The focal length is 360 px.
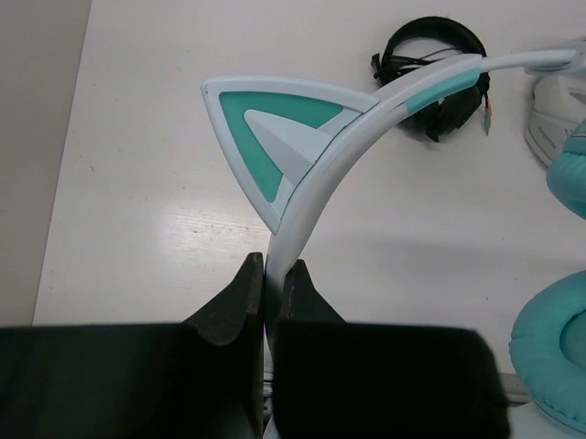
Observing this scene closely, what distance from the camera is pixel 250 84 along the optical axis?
0.336ft

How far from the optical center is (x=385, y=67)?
528mm

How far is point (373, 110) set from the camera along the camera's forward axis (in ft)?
0.337

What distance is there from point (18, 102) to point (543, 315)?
572 mm

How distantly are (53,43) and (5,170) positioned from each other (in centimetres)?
19.7

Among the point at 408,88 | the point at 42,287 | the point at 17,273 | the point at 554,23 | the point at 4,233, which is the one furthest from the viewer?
the point at 554,23

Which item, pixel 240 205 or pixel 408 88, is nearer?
pixel 408 88

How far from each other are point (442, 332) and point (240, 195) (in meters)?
0.514

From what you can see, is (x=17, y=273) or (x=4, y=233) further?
(x=17, y=273)

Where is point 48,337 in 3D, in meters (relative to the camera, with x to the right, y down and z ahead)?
(-0.024, 0.011, 0.035)

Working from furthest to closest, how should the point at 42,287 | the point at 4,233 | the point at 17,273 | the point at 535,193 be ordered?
1. the point at 535,193
2. the point at 42,287
3. the point at 17,273
4. the point at 4,233

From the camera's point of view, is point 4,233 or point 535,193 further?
point 535,193

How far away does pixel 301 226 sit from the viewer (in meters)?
0.117

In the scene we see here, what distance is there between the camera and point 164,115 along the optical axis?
1.800 feet

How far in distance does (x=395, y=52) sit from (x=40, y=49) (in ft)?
1.667

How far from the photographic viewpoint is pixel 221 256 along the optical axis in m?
0.525

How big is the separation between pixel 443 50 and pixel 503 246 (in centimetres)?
32.2

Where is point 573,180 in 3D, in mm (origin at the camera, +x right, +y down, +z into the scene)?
(103, -16, 131)

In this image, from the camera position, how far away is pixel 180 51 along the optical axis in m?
0.562

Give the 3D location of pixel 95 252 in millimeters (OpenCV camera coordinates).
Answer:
(-287, 44, 520)

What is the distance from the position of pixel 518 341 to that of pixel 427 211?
39.5 centimetres

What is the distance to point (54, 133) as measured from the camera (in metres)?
0.515

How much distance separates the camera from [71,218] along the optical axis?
525mm
